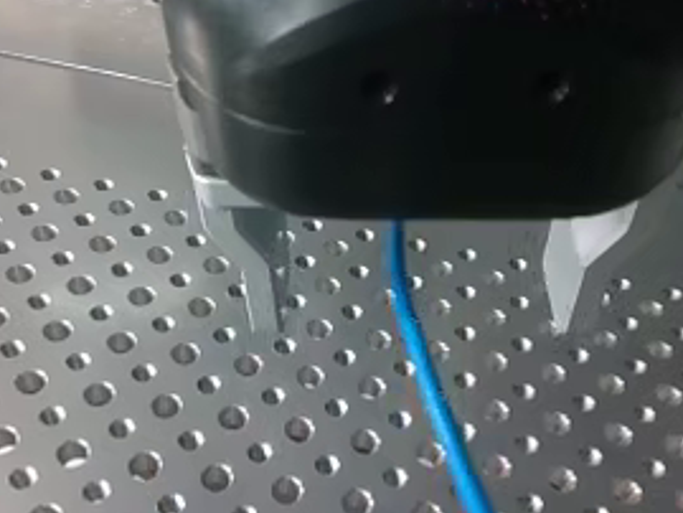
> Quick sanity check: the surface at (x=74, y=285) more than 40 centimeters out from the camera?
nope
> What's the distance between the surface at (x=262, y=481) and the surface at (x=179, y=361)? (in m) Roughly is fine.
around 0.05 meters
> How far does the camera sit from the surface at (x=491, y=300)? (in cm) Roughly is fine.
around 28 centimeters
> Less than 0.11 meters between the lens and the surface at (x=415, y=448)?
nope
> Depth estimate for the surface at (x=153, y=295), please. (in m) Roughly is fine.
around 0.26 meters
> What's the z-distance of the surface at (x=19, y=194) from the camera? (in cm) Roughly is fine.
around 28 centimeters
